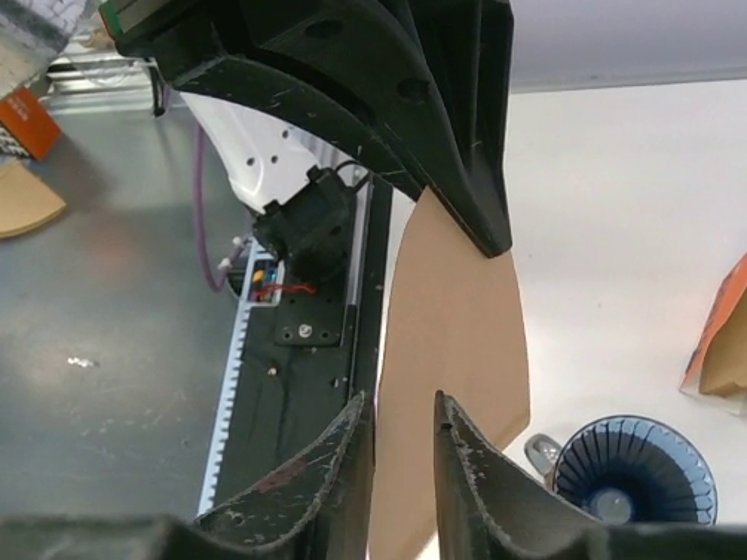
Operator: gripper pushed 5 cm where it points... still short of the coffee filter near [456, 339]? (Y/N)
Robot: N.
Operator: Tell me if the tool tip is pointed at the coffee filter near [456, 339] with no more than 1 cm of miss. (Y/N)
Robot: N.
